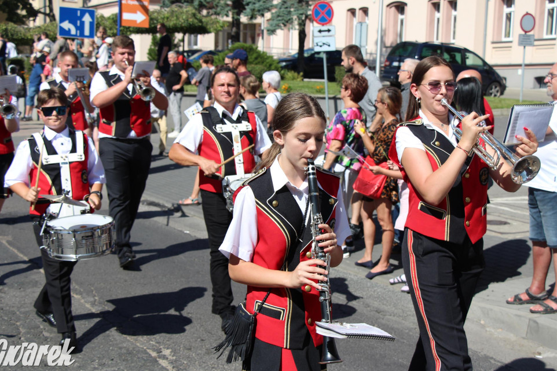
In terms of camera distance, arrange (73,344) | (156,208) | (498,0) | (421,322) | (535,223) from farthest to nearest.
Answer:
(498,0)
(156,208)
(535,223)
(73,344)
(421,322)

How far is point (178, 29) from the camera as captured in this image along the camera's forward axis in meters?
35.3

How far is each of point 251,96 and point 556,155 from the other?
3904mm

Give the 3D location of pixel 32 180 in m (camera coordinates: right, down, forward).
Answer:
(-1.90, -0.04, 4.76)

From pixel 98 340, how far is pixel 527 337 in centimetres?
347

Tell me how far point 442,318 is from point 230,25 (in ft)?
126

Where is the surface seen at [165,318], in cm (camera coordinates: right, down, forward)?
(-98, 114, 534)

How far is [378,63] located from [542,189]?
34.6 feet

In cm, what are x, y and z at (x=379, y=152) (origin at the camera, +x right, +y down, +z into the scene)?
(106, -35, 647)

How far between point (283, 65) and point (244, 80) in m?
22.6

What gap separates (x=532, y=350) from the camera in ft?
16.0

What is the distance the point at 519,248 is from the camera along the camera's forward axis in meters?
7.23

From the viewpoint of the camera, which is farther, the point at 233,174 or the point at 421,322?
the point at 233,174

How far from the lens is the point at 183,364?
4451 mm

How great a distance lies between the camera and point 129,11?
14.3 metres

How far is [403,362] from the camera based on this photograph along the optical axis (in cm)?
462

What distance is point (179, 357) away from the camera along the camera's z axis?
15.0 ft

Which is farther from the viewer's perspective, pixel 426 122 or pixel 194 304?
pixel 194 304

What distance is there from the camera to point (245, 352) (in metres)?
2.76

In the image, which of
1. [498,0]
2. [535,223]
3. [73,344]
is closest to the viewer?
[73,344]

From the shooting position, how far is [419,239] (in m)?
3.30

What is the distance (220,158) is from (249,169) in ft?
0.90

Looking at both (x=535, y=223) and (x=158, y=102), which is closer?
(x=535, y=223)
